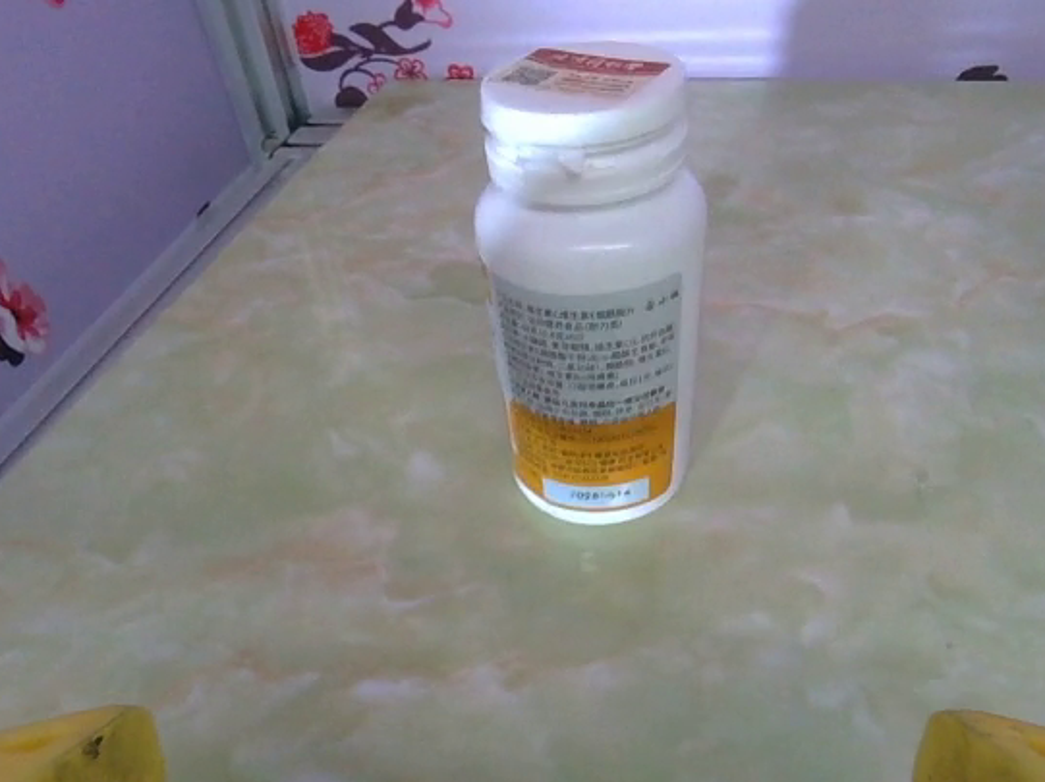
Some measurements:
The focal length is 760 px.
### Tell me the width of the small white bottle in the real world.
4.5 cm.

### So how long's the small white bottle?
11.2 cm.

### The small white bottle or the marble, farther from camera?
The marble.

